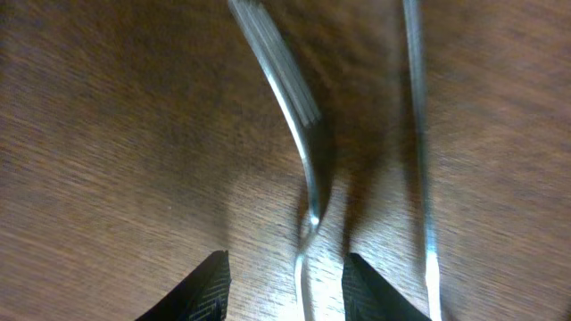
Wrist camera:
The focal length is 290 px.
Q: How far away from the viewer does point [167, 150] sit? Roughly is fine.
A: 10 centimeters
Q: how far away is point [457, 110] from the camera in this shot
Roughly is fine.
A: 9 centimeters
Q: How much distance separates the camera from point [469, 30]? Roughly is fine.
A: 8 centimeters
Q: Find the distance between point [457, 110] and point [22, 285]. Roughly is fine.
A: 17 centimeters
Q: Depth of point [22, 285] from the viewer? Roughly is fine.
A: 12 centimeters
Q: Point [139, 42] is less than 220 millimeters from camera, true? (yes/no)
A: Yes
